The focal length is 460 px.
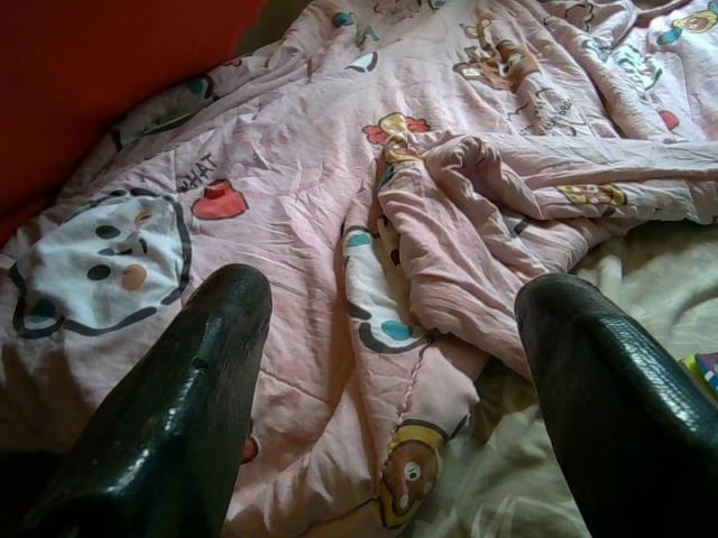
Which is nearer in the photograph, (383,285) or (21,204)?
(383,285)

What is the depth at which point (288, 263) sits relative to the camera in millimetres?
485

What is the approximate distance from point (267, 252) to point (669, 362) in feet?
1.500

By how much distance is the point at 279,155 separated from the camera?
1.985ft

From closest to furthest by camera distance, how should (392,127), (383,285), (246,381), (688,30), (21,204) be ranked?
1. (246,381)
2. (383,285)
3. (21,204)
4. (392,127)
5. (688,30)

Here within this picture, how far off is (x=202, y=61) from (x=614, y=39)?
85.4 centimetres

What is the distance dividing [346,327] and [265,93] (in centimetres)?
46.8

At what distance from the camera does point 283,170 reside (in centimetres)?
59.1

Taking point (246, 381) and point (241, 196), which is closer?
point (246, 381)

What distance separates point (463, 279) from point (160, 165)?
0.401m

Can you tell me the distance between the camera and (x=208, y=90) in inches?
29.20

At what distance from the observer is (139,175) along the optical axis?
54.9 cm

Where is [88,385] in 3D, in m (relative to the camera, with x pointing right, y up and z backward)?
(-0.240, -0.103, -0.394)

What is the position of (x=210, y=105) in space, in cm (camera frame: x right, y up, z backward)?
(-24.2, 25.8, -71.9)

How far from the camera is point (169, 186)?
54.4cm

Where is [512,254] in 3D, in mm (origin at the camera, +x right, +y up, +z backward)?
(154, 13, -464)

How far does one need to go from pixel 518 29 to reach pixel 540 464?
38.27 inches

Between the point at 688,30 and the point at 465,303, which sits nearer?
the point at 465,303

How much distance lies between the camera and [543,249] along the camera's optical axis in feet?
1.626

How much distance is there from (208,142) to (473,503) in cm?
51.2

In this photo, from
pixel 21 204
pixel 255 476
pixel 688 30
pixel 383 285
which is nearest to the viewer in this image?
pixel 255 476

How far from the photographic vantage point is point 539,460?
0.369 meters

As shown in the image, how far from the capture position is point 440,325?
382 mm
